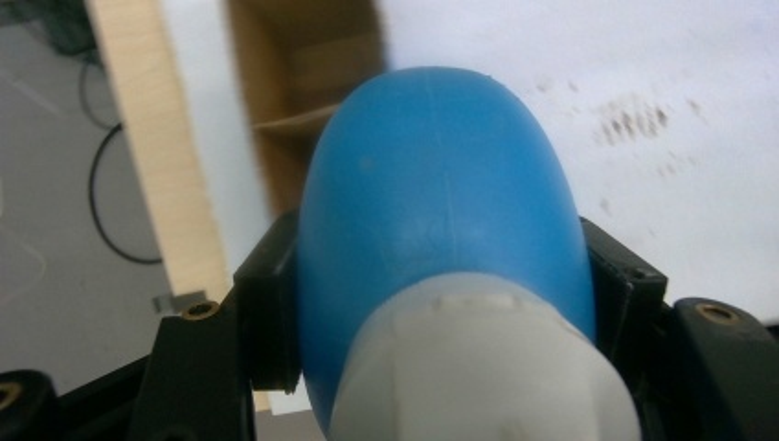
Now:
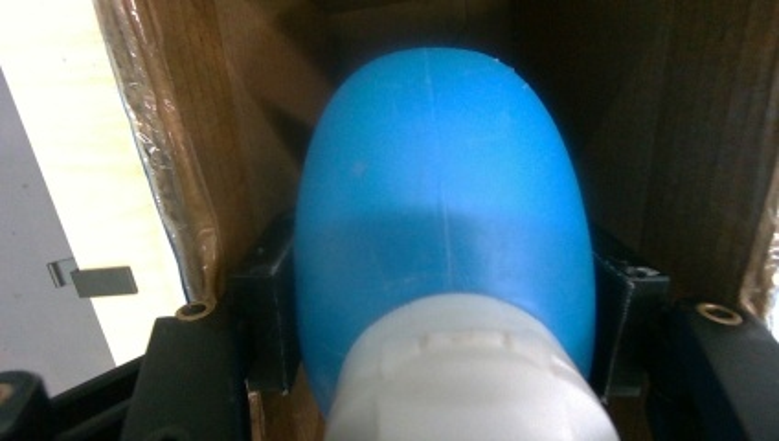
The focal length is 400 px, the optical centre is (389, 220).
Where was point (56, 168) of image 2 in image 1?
[166, 234]
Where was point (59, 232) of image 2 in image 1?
[107, 321]
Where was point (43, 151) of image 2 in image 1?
[160, 226]
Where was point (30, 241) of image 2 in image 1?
[82, 332]
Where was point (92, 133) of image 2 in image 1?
[188, 212]
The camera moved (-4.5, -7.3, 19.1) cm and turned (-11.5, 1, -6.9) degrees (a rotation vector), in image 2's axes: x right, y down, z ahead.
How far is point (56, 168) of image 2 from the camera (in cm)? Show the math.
In image 1: (166, 234)
Lens distortion: small
Without the rotation = (166, 234) rotated by (11.5, -1, 6.9) degrees = (157, 125)
Shift in x = 157 − 56 = 101 px
Pixels from centre = 157 − 389 = -232 px
Depth = (focal length × move right − pixels from centre × move ahead) ÷ shift = (400 × (-4.5) − (-232) × 19.1) ÷ 101 = (-1800 − (-4431.2)) ÷ 101 = 2631.2 ÷ 101 = 26.1 cm
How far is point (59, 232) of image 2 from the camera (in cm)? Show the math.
In image 1: (107, 321)
Lens distortion: small
Without the rotation = (107, 321) rotated by (11.5, -1, 6.9) degrees = (97, 205)
Shift in x = 97 − 59 = 38 px
Pixels from centre = 97 − 389 = -292 px
Depth = (focal length × move right − pixels from centre × move ahead) ÷ shift = (400 × (-4.5) − (-292) × 19.1) ÷ 38 = (-1800 − (-5577.2)) ÷ 38 = 3777.2 ÷ 38 = 99.4 cm
